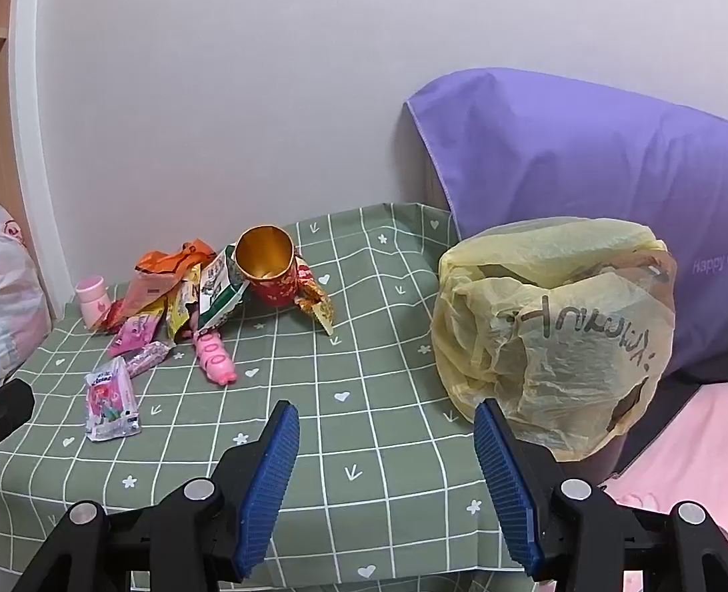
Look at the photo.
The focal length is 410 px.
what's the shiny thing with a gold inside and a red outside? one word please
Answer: cup
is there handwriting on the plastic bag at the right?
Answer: yes, there's dark handwriting on it.
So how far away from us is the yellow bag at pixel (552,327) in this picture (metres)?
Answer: 0.268
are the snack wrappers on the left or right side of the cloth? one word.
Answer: left
